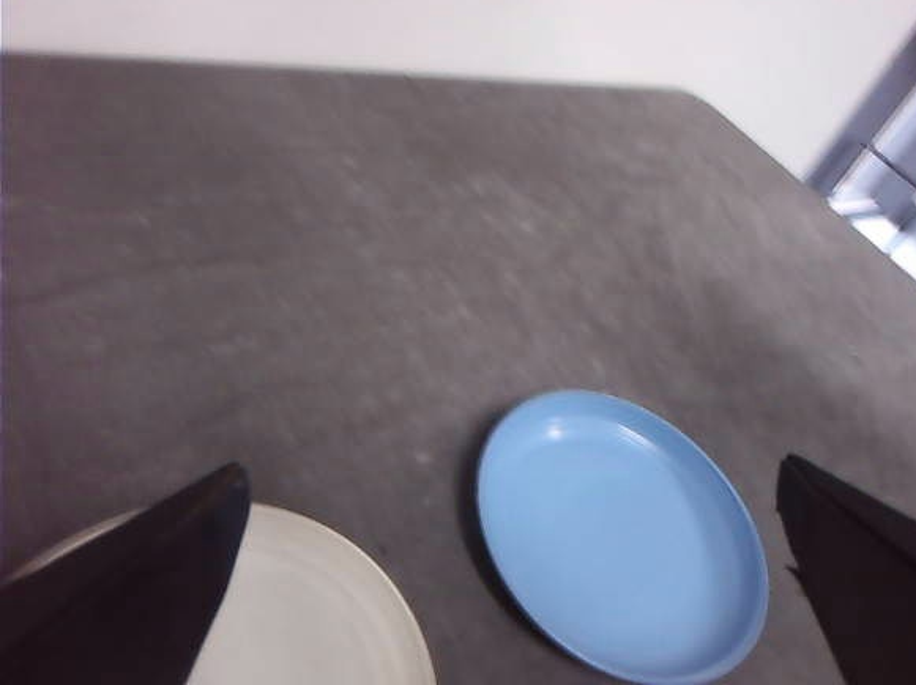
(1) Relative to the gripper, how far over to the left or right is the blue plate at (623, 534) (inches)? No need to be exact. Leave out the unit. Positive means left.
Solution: -3
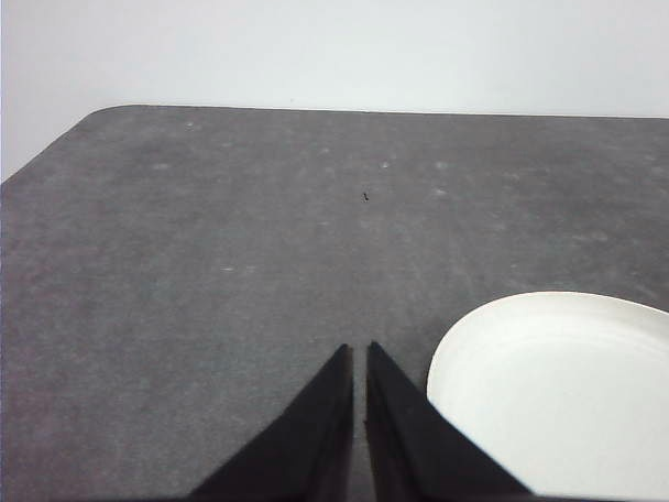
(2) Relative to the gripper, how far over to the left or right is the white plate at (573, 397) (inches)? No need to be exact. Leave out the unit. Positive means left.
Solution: -5
